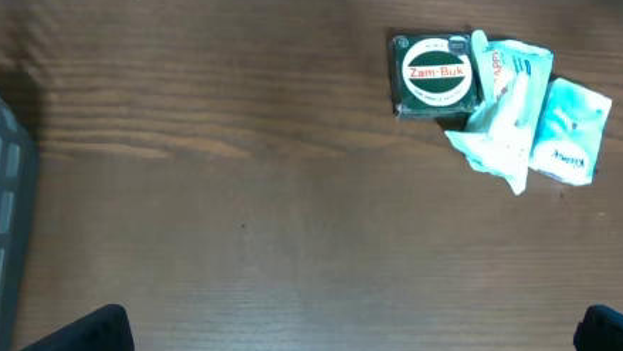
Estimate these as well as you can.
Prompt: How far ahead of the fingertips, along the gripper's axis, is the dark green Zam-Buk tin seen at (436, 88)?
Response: Approximately 282 millimeters.

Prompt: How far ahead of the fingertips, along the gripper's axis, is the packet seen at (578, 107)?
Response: Approximately 280 millimeters.

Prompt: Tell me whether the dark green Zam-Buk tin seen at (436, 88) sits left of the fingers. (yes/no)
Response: No

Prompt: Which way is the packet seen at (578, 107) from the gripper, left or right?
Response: Easy: right.

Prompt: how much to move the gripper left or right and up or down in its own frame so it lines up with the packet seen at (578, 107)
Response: You'd move 182 millimeters right and 43 millimeters down.

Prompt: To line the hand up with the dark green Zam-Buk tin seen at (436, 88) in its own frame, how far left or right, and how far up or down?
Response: Shift 68 millimeters right and 29 millimeters down.

